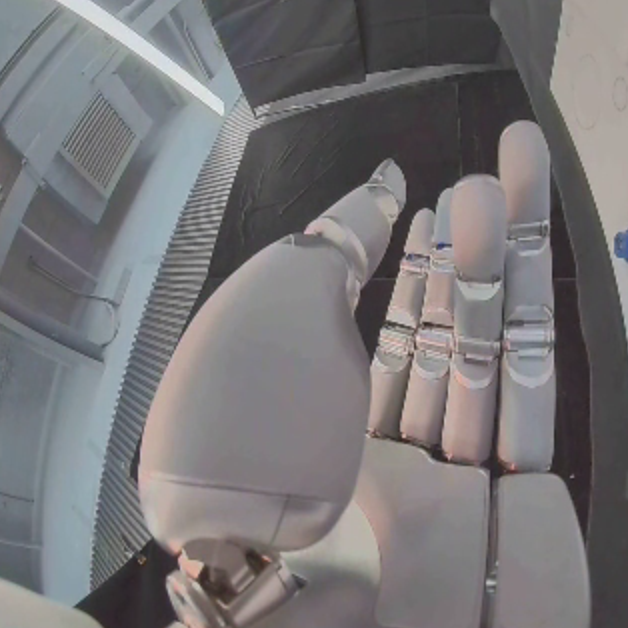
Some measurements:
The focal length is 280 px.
How far away does the point at column 575, row 383 sit from the point where this was shot? Measure in cm. Digits only.
=> 46.9
Which is closer to the camera if you compare the point at column 573, row 471 and the point at column 163, row 143?
=> point at column 573, row 471
What's the camera's distance to the point at column 575, row 419? Measure in cm. Digits only.
=> 45.1
